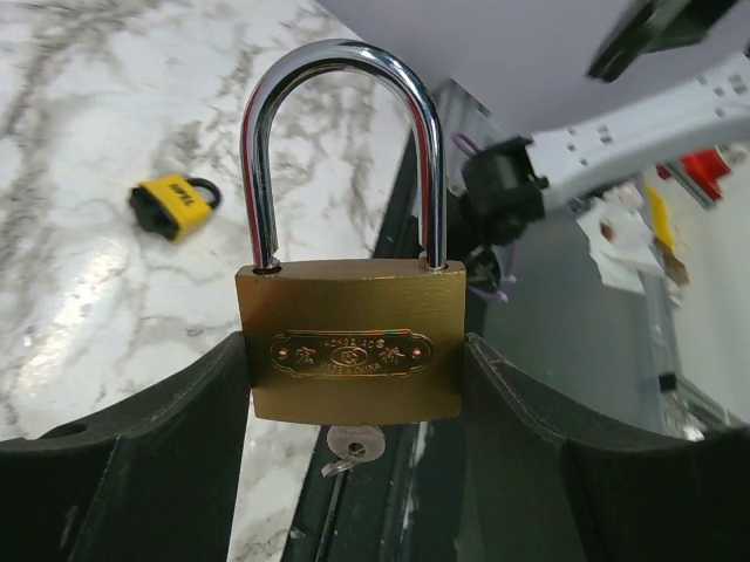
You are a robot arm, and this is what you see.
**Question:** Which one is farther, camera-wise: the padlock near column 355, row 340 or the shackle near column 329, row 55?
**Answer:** The padlock is further.

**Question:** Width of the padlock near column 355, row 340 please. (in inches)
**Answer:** Close to 2.2 in.

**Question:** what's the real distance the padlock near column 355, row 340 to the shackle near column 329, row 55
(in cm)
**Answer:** About 7.5 cm.

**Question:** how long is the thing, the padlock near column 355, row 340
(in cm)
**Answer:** It's about 10.8 cm long.

